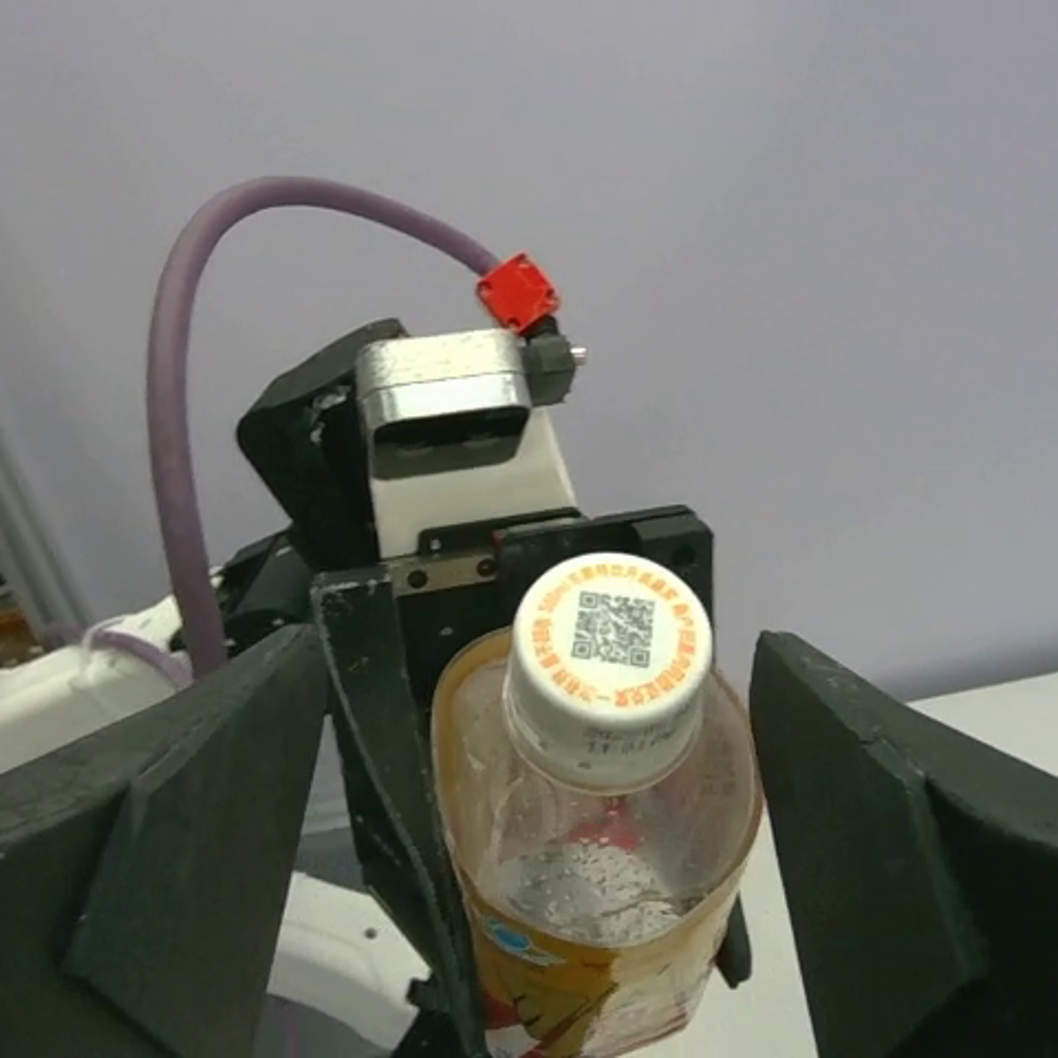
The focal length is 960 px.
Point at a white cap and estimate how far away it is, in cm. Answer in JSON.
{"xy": [611, 633], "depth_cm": 14.0}
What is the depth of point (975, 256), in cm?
64.6
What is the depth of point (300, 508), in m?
0.352
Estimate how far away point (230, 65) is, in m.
0.539
